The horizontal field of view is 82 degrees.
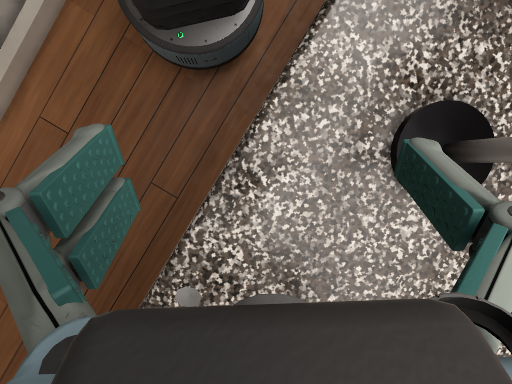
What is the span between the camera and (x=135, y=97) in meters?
1.221

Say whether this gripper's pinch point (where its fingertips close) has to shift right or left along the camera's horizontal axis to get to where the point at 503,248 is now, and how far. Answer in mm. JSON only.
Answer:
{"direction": "right", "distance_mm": 60}

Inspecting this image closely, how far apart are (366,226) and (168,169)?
3.452ft

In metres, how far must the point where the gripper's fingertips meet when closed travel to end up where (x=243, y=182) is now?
0.200

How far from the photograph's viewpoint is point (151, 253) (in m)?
1.293

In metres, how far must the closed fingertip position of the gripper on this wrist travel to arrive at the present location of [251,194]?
0.202

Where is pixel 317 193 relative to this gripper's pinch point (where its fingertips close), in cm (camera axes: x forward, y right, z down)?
(20.5, 6.8, 1.5)

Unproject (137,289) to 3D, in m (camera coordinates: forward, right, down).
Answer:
(1.308, -0.526, 0.432)

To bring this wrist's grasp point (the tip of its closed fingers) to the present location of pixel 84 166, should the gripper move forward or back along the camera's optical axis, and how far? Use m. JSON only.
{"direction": "back", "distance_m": 0.030}

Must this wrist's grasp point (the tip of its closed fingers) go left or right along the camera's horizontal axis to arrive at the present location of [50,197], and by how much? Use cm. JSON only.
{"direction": "left", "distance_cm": 6.1}

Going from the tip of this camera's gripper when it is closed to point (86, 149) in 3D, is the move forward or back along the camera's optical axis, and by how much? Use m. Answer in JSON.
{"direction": "back", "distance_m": 0.029}

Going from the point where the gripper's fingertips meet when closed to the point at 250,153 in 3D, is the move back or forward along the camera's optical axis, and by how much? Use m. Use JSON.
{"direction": "forward", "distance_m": 0.196}

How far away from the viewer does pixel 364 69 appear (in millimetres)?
324

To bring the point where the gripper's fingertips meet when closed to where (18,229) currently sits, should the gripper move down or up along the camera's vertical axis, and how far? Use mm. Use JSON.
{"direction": "down", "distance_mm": 22}

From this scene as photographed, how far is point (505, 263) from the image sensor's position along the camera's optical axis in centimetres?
7.1

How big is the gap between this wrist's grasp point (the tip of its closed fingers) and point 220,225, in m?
0.214

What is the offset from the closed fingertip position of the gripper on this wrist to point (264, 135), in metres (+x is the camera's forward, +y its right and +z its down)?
(0.195, 0.007, -0.050)

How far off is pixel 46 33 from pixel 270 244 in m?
1.377

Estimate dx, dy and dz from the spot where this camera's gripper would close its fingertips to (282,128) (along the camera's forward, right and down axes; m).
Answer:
(0.195, 0.027, -0.058)

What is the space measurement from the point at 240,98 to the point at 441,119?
101.1 centimetres
